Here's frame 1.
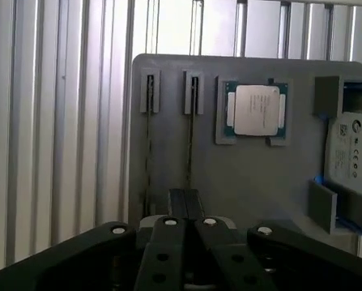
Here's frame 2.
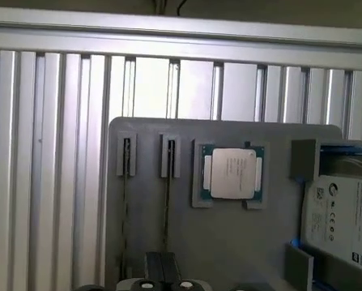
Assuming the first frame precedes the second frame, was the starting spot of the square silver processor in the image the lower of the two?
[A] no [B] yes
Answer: A
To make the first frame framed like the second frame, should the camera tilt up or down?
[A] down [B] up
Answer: B
